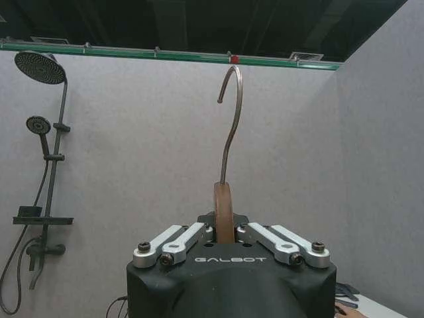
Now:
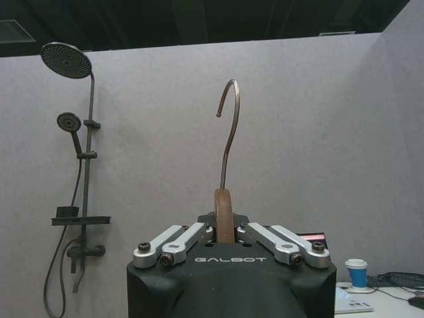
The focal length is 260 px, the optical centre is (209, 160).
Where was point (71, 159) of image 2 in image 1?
[38, 159]
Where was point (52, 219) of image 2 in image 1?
[14, 218]
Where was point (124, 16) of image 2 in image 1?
[105, 10]
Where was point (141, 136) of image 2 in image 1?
[109, 142]
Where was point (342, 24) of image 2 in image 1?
[312, 47]
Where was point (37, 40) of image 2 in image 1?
[8, 22]
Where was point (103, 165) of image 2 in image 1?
[70, 167]
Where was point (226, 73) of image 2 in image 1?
[195, 91]
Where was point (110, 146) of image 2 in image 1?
[78, 150]
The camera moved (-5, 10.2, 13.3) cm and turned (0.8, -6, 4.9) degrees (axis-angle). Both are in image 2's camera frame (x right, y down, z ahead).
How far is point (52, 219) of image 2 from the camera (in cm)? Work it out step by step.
Same point in image 1: (14, 218)
Lens distortion: small
Without the rotation = (14, 218) rotated by (-0.8, 6, -4.9) degrees = (58, 232)
Parallax in y = 232 - 219 = 13 px
Pixels from centre = 232 - 160 = 72 px
Depth = (focal length * move down - pixels from centre * move ahead) / parallax = (260 * 10.2 - 72 * 13.3) / 13 = (2652 - 957.6) / 13 = 1694.4 / 13 = 130.3 cm
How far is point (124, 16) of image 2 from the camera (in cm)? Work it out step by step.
Same point in image 1: (105, 10)
Lens distortion: small
Without the rotation = (105, 10) rotated by (-0.8, 6, -4.9) degrees = (125, 28)
Parallax in y = 28 - 16 = 12 px
Pixels from centre = 28 - 160 = -132 px
Depth = (focal length * move down - pixels from centre * move ahead) / parallax = (260 * 10.2 - (-132) * 13.3) / 12 = (2652 - (-1755.6)) / 12 = 4407.6 / 12 = 367.3 cm
